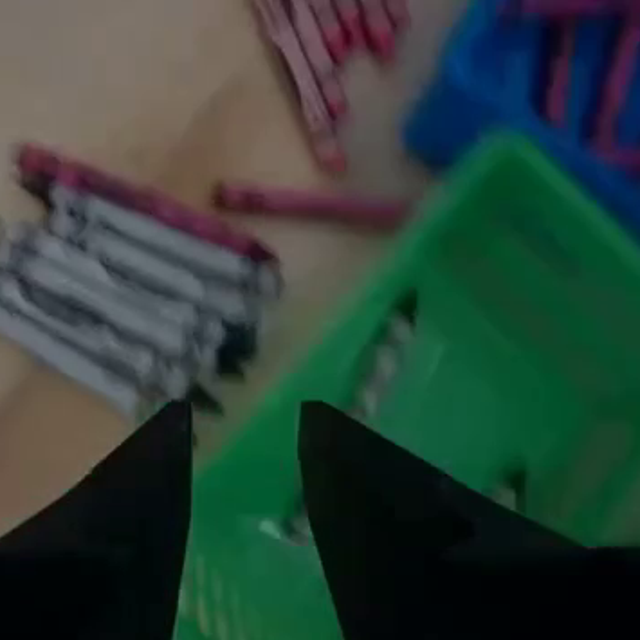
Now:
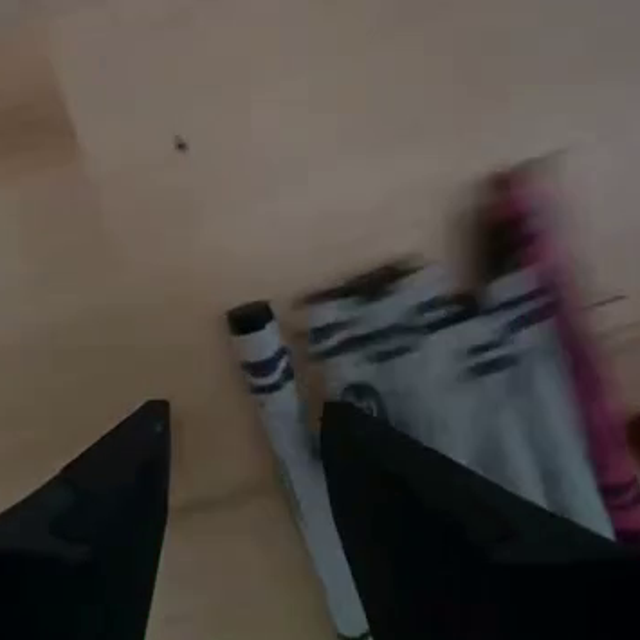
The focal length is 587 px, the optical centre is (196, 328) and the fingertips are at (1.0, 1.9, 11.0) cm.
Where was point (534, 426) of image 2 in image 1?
[127, 238]
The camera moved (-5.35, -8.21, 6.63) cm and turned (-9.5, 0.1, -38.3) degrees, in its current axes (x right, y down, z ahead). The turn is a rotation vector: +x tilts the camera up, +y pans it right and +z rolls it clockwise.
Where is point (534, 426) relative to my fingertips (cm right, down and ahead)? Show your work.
In image 1: (127, 238)
Lens distortion: small
With the camera's turn undone = (127, 238) rotated by (9.5, -0.1, 38.3) degrees = (229, 117)
Parallax in y = 117 - 426 = -309 px
Pixels from centre = 117 - 328 = -211 px
Depth = (focal length * move down - pixels from centre * move ahead) / parallax = (587 * (-8.21) - (-211) * 6.63) / (-309) = (-4819.27 - (-1398.93)) / (-309) = -3420.34 / (-309) = 11.1 cm
Right of the camera = (x - centre x) * depth / focal length = (534 - 196) * 11.1 / 587 = 6.4 cm
Down from the camera = (y - centre y) * depth / focal length = (426 - 328) * 11.1 / 587 = 1.9 cm
Offset = (right, down, depth) - fingertips = (6.4, 1.9, 11.1) - (1.0, 1.9, 11.0) = (5.4, 0.0, 0.1) cm
Would the fingertips close on that exact spot? no
